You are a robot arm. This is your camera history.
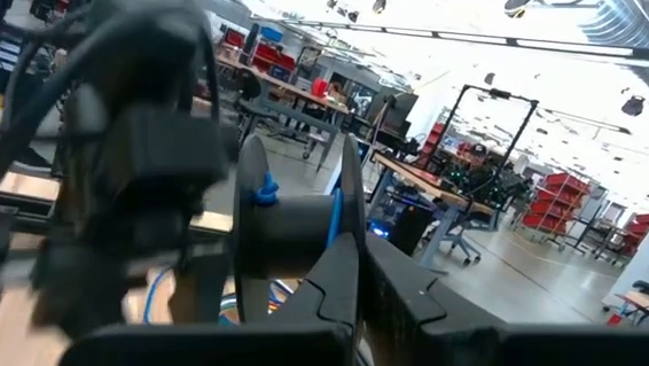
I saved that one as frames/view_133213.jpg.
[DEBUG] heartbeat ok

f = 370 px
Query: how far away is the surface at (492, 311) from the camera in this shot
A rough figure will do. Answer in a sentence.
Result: Relative to the camera, the surface at (492, 311) sits at a depth of 3.1 m.
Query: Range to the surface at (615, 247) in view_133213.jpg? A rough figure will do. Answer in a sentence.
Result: The surface at (615, 247) in view_133213.jpg has a depth from the camera of 5.3 m.
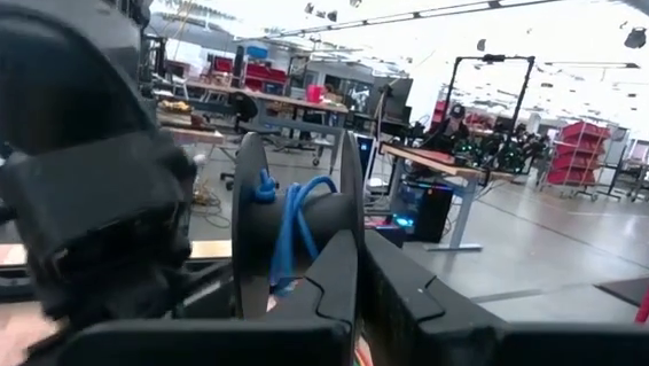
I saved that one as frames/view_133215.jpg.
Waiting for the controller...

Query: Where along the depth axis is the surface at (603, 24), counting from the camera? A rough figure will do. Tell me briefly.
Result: The surface at (603, 24) sits 4.9 m from the camera.
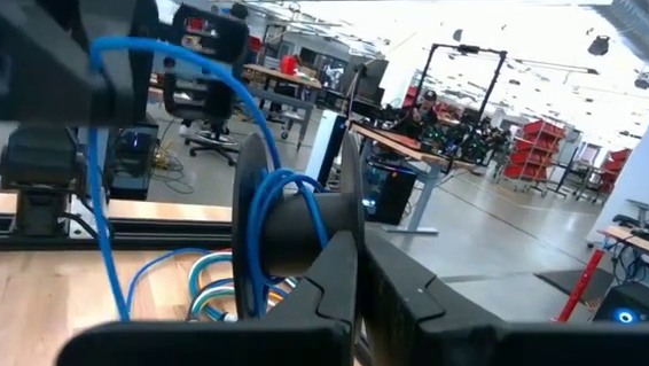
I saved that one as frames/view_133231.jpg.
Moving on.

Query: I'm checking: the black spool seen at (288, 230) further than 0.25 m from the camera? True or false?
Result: False.
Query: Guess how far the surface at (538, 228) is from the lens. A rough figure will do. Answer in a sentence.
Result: Along the camera's viewing axis, the surface at (538, 228) is 4.7 m out.
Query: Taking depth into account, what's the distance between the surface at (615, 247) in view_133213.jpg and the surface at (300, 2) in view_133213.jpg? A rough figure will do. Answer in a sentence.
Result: The segment joining the surface at (615, 247) in view_133213.jpg and the surface at (300, 2) in view_133213.jpg has a length of 5.7 m.
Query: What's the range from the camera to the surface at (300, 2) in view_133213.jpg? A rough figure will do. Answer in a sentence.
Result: Relative to the camera, the surface at (300, 2) in view_133213.jpg sits at a depth of 5.3 m.
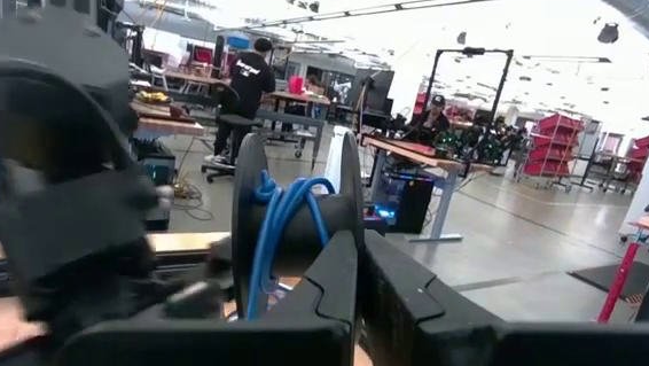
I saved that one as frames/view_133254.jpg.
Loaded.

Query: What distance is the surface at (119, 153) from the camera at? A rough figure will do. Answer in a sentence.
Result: Seen from the camera, the surface at (119, 153) lies at a depth of 0.2 m.
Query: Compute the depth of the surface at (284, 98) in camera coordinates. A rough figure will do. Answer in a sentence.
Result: The photo places the surface at (284, 98) at a depth of 4.7 m.
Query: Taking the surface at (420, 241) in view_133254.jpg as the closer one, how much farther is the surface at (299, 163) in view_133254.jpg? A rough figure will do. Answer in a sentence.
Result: The camera's distance to the surface at (299, 163) in view_133254.jpg is greater than its distance to the surface at (420, 241) in view_133254.jpg by 1.5 m.
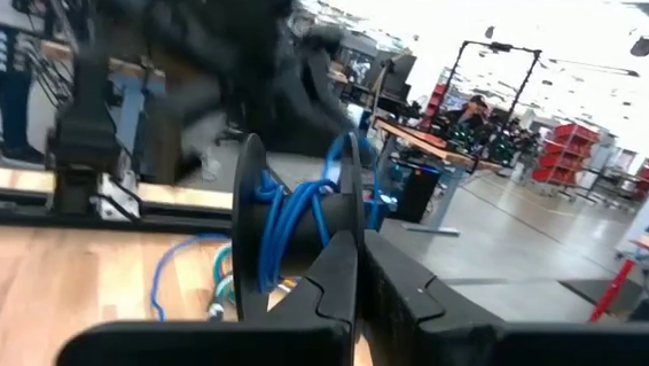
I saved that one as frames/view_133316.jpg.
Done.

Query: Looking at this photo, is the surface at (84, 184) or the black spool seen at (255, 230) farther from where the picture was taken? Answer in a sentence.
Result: Of the surface at (84, 184) and the black spool seen at (255, 230), the one with the larger depth is the surface at (84, 184).
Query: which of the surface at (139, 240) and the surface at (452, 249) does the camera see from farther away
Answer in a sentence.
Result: Between the surface at (139, 240) and the surface at (452, 249), the one lying at greater depth is the surface at (452, 249).
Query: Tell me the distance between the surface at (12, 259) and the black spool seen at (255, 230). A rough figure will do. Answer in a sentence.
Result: Taking depth into account, the surface at (12, 259) and the black spool seen at (255, 230) are 0.5 m apart.
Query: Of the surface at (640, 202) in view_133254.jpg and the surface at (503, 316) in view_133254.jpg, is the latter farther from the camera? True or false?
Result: False.
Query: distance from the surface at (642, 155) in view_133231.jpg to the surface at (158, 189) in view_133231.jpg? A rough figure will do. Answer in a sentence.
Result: A string stretched from the surface at (642, 155) in view_133231.jpg to the surface at (158, 189) in view_133231.jpg would measure 5.2 m.
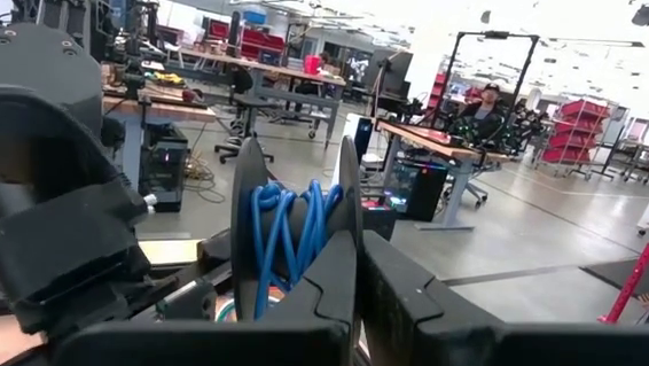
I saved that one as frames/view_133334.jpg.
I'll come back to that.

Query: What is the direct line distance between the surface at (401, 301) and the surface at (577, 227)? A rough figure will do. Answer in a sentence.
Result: The 3D distance between the surface at (401, 301) and the surface at (577, 227) comes to 4.9 m.
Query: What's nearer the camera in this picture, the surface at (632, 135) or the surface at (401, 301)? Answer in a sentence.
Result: Of the surface at (632, 135) and the surface at (401, 301), the shallower in depth is the surface at (401, 301).
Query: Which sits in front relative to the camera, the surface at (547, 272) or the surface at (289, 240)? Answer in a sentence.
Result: Between the surface at (289, 240) and the surface at (547, 272), the nearer to the camera turns out to be the surface at (289, 240).
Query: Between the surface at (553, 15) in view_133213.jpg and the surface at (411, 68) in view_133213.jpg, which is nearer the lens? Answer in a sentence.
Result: Between the surface at (411, 68) in view_133213.jpg and the surface at (553, 15) in view_133213.jpg, the one closer to the camera is the surface at (553, 15) in view_133213.jpg.
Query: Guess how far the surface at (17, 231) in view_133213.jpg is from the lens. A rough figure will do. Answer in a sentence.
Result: The camera sees the surface at (17, 231) in view_133213.jpg at a depth of 0.5 m.
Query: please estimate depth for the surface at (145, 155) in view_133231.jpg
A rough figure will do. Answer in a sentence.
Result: Seen from the camera, the surface at (145, 155) in view_133231.jpg lies at a depth of 2.4 m.
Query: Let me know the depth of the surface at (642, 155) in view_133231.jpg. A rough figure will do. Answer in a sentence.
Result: In camera coordinates, the surface at (642, 155) in view_133231.jpg has a depth of 4.3 m.
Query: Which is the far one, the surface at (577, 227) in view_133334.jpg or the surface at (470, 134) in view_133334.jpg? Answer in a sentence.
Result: Between the surface at (577, 227) in view_133334.jpg and the surface at (470, 134) in view_133334.jpg, the greater distance from the camera belongs to the surface at (577, 227) in view_133334.jpg.
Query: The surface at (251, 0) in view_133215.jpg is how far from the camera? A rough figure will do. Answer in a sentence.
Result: The depth of the surface at (251, 0) in view_133215.jpg is 5.2 m.
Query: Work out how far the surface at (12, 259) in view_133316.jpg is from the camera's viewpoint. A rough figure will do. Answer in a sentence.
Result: The z-distance from the camera to the surface at (12, 259) in view_133316.jpg is 0.4 m.
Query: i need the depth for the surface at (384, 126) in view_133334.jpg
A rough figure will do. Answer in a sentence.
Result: Measured from the camera, the surface at (384, 126) in view_133334.jpg is 3.4 m away.
